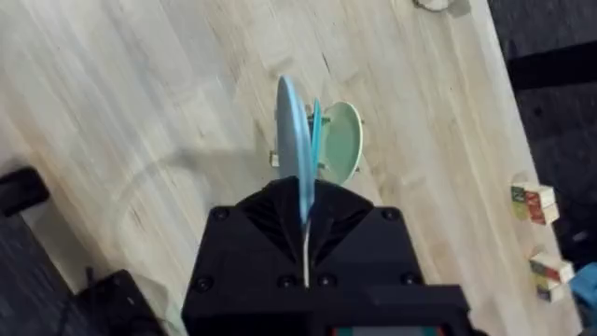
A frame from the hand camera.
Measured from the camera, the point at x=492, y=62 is 60 cm away.
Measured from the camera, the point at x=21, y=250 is 116 cm away.
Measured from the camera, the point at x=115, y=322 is 45 cm away.
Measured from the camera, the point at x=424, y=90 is 56 cm away.
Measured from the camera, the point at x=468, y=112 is 59 cm away.
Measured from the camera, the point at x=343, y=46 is 52 cm away.
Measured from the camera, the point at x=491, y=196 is 63 cm away.
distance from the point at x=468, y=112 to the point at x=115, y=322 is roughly 63 cm
